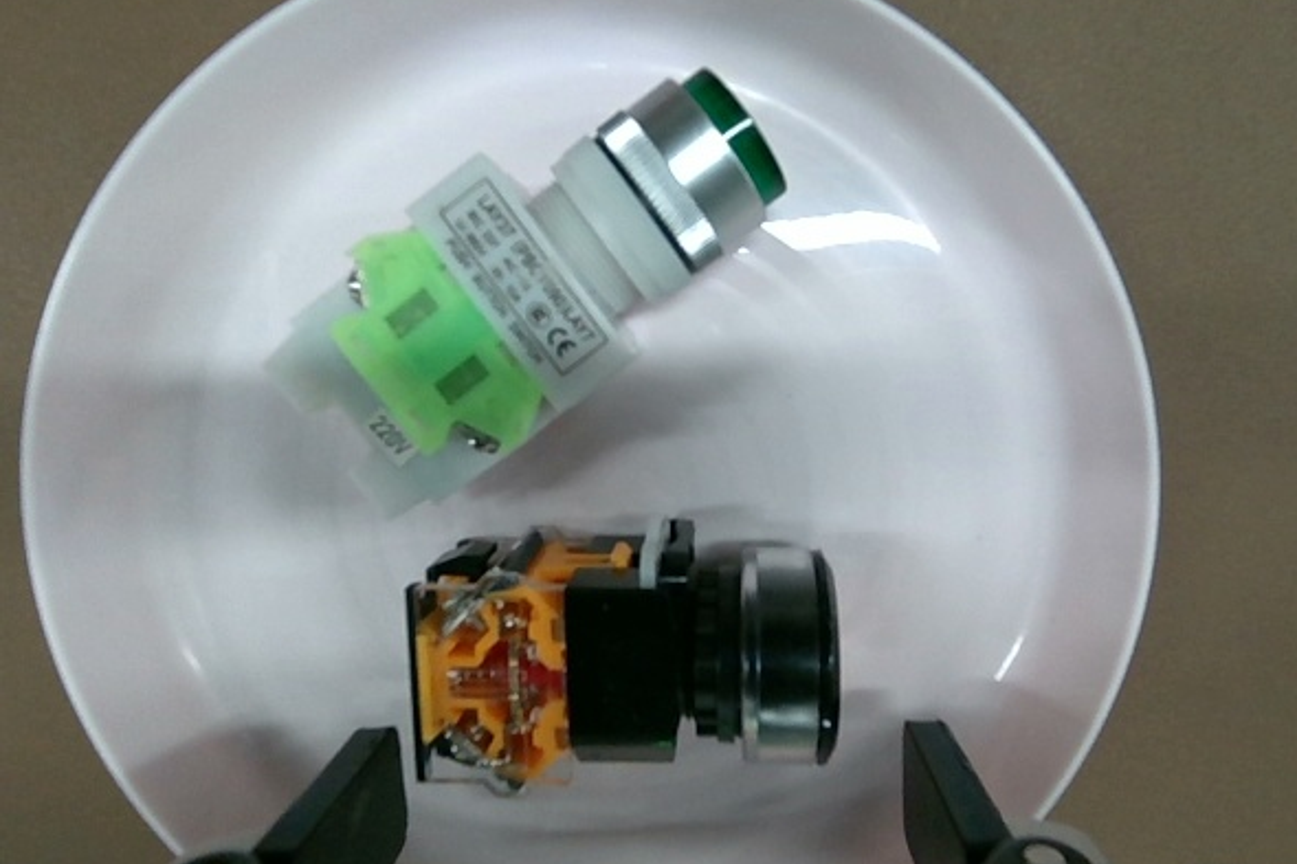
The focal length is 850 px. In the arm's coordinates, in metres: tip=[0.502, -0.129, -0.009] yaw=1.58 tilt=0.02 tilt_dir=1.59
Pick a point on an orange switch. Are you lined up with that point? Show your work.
Orange switch: at (627, 658)
Spot straight below the gripper: (652, 739)
Gap right in the picture ≈ -0.003 m
Gap up in the picture ≈ 0.028 m
Picture right, in the arm's axes = (cos(yaw), sin(yaw)) = (cos(1.58), sin(1.58)) = (-0.009, 1.000)
Picture up, in the arm's axes = (-sin(yaw), cos(yaw)) = (-1.000, -0.009)
Move = gap right * picture right + gap up * picture up = -0.003 * (-0.009, 1.000) + 0.028 * (-1.000, -0.009) = (-0.028, -0.003) m
New position = tip + move = (0.502, -0.129) + (-0.028, -0.003) = (0.474, -0.132) m
Length of the move = sqrt((-0.028)^2 + (-0.003)^2) = 0.028 m
Lined up (within 0.02 m)? 0.028 >= 0.02, so no
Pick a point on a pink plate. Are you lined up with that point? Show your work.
Pink plate: at (990, 273)
Spot straight below the gripper: (652, 739)
Gap right in the picture ≈ 0.060 m
Gap up in the picture ≈ 0.087 m
Picture right, in the arm's axes = (cos(yaw), sin(yaw)) = (cos(1.58), sin(1.58)) = (-0.009, 1.000)
Picture up, in the arm's axes = (-sin(yaw), cos(yaw)) = (-1.000, -0.009)
Move = gap right * picture right + gap up * picture up = 0.060 * (-0.009, 1.000) + 0.087 * (-1.000, -0.009) = (-0.088, 0.059) m
New position = tip + move = (0.502, -0.129) + (-0.088, 0.059) = (0.414, -0.070) m
Length of the move = sqrt((-0.088)^2 + 0.059^2) = 0.106 m
Lined up (within 0.02 m)? 0.106 >= 0.02, so no
